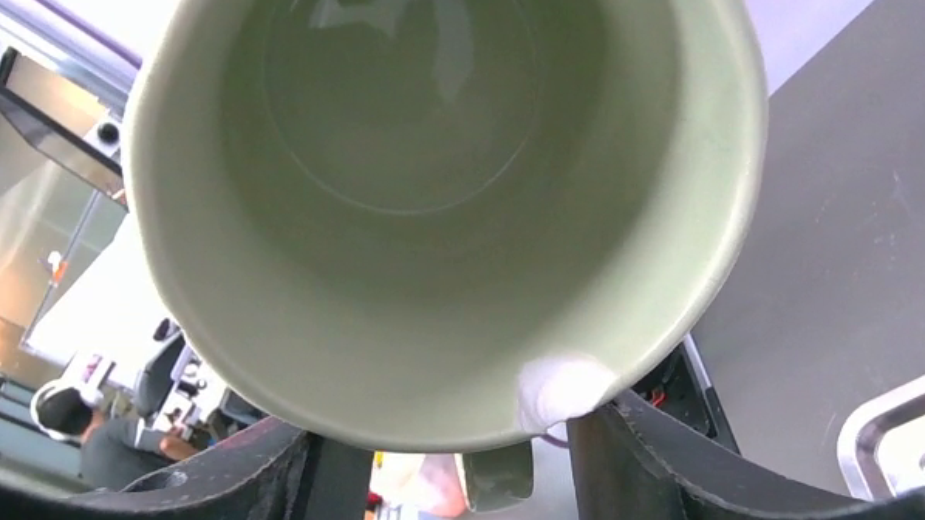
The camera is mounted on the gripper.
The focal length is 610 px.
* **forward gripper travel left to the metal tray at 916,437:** 8.8 centimetres
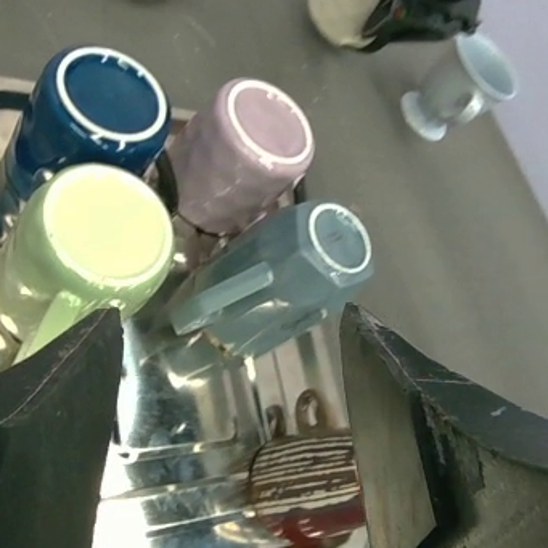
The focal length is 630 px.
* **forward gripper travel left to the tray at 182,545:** 1.8 centimetres
